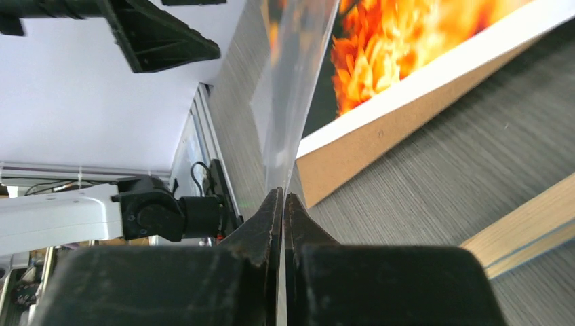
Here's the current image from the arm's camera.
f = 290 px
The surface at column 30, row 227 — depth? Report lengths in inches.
12.3 in
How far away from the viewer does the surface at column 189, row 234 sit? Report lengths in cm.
41.0 cm
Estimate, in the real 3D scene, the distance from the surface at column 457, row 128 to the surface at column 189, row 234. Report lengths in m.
0.356 m
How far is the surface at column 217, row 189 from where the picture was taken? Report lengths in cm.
47.2 cm
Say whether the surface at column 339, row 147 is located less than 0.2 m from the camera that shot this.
no
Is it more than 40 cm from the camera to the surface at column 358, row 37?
no
